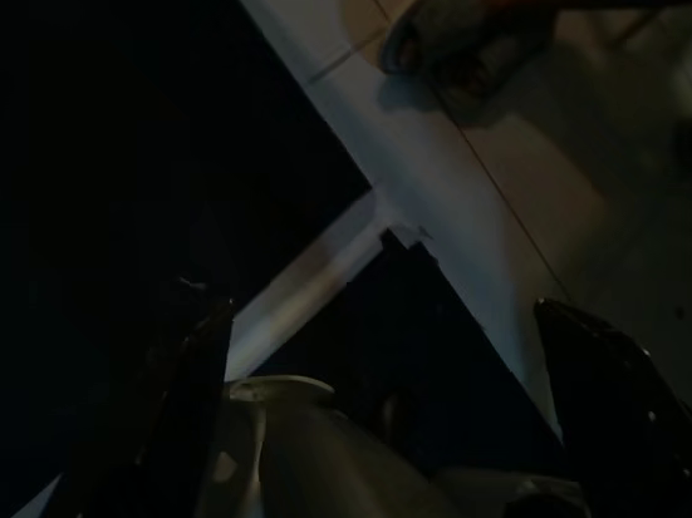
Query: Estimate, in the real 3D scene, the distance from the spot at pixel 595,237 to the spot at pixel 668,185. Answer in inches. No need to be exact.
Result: 7 in.
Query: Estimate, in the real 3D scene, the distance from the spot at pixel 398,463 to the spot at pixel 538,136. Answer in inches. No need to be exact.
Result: 29 in.
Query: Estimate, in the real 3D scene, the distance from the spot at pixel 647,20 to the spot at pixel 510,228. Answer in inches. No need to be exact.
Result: 18 in.
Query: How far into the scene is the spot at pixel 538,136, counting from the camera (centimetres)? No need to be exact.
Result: 78 cm.
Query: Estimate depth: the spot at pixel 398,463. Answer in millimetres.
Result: 165 mm.
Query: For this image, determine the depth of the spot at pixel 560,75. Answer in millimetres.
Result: 800 mm.
